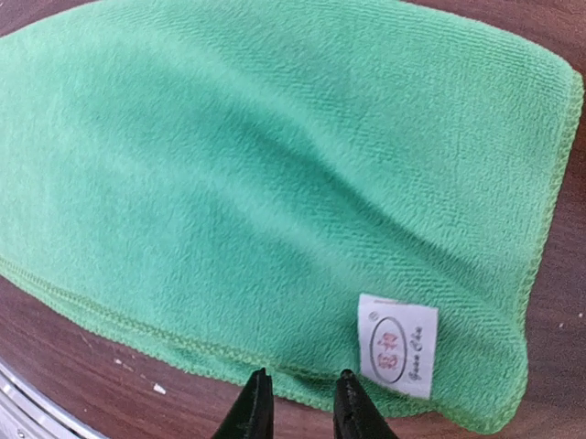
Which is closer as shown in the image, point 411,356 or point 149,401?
point 411,356

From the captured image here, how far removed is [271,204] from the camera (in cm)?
9.5

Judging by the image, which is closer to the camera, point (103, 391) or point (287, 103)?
point (287, 103)

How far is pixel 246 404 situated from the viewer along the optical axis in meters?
0.07

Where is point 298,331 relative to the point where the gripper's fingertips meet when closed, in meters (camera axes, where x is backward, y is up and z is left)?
(-0.008, 0.016, 0.002)

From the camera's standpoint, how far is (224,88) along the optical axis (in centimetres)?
9.6

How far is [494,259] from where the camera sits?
0.09 metres

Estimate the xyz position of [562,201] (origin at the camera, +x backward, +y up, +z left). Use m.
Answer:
(-0.088, 0.006, -0.101)

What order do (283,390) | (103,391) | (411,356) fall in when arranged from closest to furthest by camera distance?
(411,356), (283,390), (103,391)

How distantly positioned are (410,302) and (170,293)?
3.29 inches

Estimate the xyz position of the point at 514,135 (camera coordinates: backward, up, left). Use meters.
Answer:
(-0.082, 0.027, -0.071)

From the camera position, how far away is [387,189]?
90 millimetres

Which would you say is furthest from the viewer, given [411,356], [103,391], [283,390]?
[103,391]

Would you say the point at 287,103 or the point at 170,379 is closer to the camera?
the point at 287,103

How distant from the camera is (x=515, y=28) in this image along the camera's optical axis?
0.09 metres

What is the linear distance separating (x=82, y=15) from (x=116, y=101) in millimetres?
62

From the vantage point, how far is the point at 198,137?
9.9 centimetres

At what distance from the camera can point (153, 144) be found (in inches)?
4.04

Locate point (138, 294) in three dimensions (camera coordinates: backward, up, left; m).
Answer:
(-0.111, -0.031, 0.064)

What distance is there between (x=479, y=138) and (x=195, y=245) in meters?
0.10

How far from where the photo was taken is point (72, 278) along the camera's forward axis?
11.7 cm

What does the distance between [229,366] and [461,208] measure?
0.332 feet

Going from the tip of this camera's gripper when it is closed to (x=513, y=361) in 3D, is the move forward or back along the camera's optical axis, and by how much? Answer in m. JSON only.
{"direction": "back", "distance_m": 0.017}

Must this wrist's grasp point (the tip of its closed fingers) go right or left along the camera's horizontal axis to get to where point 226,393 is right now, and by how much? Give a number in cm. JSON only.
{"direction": "left", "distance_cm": 3.2}

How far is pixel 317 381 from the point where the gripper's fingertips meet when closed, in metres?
0.01

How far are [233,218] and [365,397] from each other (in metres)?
0.07
